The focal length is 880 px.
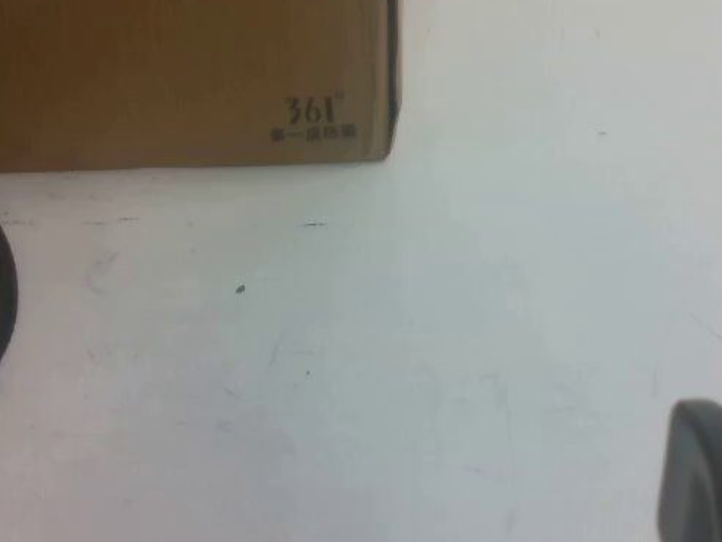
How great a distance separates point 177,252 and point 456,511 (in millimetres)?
162

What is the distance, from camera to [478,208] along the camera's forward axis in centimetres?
37.4

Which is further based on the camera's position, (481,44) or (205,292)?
(481,44)

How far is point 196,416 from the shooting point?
0.955 feet

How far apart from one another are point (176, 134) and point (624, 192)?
196 mm

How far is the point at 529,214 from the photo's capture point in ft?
1.211

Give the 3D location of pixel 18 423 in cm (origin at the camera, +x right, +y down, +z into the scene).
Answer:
(-11.1, 5.0, 29.2)

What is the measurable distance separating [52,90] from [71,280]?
87mm

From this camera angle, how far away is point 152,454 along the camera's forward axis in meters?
0.280

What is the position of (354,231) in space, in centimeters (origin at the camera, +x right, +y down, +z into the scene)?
(-0.3, -1.6, 36.5)

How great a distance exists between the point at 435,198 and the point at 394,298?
0.067 meters

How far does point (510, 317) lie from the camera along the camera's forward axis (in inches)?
12.66

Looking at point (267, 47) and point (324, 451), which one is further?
point (267, 47)

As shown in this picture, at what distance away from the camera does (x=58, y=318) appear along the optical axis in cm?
33.1

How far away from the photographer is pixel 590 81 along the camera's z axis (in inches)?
17.86

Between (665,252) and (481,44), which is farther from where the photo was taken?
(481,44)

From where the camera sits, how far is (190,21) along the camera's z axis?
14.00 inches

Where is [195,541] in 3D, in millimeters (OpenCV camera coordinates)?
(-47, 78, 254)

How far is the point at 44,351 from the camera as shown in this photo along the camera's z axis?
0.318 meters

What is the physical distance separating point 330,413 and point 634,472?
0.097 metres

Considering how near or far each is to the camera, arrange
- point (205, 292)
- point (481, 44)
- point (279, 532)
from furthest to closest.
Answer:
point (481, 44)
point (205, 292)
point (279, 532)

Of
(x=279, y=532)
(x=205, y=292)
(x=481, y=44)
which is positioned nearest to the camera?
(x=279, y=532)
